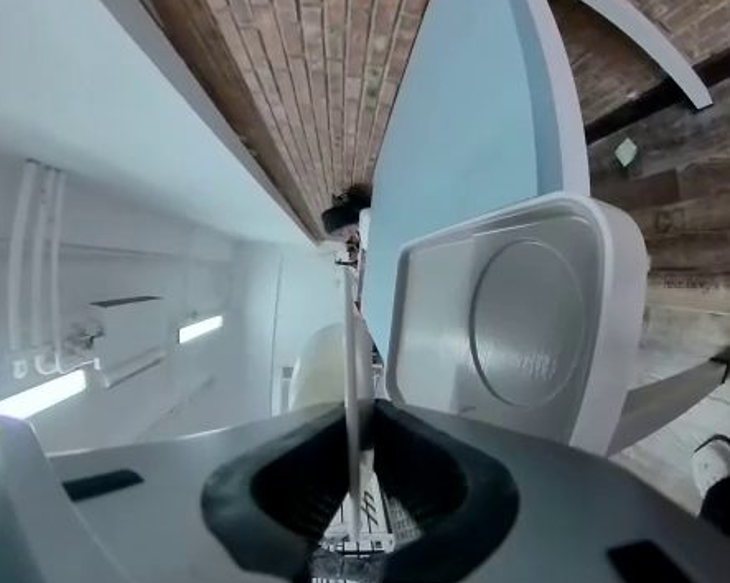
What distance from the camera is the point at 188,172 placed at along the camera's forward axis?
3.805 ft

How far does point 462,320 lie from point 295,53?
33.39 inches

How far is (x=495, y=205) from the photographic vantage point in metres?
0.175

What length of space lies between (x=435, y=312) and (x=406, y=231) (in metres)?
0.274

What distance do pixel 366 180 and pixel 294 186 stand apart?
615mm

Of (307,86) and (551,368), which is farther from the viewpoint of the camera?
(307,86)

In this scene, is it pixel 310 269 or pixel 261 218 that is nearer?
pixel 261 218

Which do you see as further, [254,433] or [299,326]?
[299,326]

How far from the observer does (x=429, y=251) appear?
0.288 meters

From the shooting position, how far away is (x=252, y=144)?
111.1cm

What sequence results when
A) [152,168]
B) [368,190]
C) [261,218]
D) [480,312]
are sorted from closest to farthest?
[480,312] < [152,168] < [368,190] < [261,218]

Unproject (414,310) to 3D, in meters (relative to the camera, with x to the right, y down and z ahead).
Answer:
(0.065, 0.025, 0.321)

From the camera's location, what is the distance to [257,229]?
3095mm

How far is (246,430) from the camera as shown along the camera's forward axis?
2.97 inches

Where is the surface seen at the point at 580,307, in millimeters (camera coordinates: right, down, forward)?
(89, 7, 83)

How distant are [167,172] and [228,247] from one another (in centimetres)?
348.0

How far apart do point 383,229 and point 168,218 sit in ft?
10.184

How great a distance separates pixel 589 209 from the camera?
74 mm

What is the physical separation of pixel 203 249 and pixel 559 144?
14.187 feet

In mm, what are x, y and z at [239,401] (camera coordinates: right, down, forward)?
(-2581, 2278, 4620)

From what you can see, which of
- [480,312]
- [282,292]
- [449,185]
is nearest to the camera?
[480,312]

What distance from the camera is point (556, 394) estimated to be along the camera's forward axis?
0.090 meters

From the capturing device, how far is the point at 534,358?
10.7 cm
